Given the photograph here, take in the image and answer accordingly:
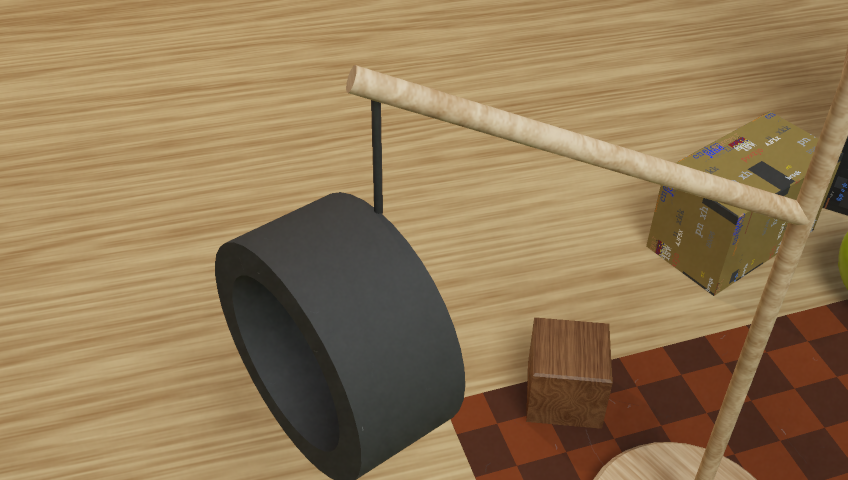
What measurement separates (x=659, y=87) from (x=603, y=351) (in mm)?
390

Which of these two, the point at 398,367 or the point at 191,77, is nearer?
the point at 398,367

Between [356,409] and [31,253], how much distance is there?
0.48 meters

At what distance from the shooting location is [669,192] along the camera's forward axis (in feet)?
2.27

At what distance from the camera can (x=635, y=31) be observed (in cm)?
97.8

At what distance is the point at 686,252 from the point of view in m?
0.70

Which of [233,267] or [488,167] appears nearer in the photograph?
[233,267]

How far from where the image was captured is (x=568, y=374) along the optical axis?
582 millimetres

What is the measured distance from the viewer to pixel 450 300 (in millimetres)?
695

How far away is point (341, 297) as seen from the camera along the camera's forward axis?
0.33 m

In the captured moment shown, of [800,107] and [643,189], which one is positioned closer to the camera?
[643,189]

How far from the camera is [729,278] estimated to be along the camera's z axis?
2.299 feet

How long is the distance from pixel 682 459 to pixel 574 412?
0.07 meters

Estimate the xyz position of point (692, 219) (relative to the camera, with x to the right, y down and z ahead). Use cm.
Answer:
(19.3, -1.5, 68.6)

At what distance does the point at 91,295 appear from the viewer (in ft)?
2.27

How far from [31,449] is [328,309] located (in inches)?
14.11

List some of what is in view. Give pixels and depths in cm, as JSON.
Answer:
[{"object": "block", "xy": [569, 373], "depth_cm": 58.3}]

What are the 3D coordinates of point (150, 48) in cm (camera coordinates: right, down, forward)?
(-26.9, -18.8, 94.1)
